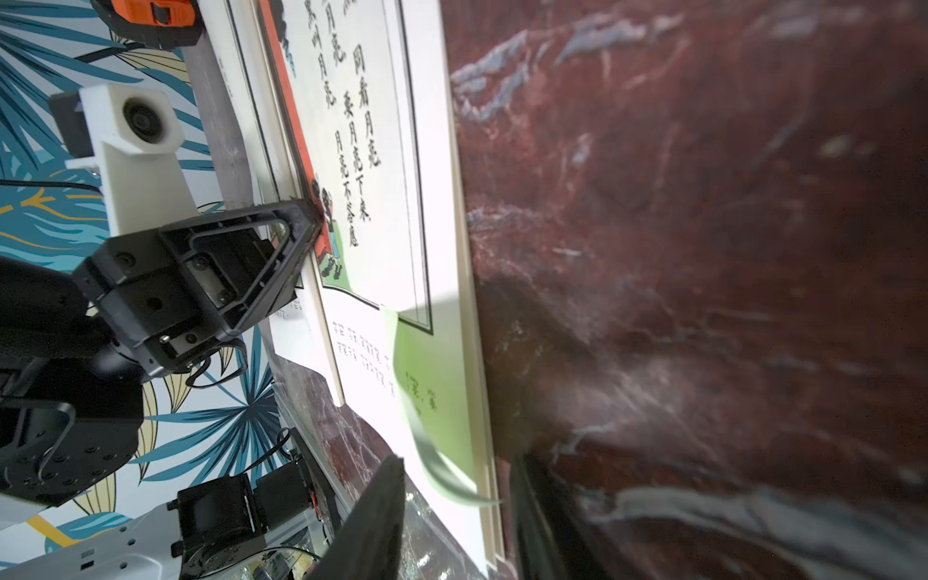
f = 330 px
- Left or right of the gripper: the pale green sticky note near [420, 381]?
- Left
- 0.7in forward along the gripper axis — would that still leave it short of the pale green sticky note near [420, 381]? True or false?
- True
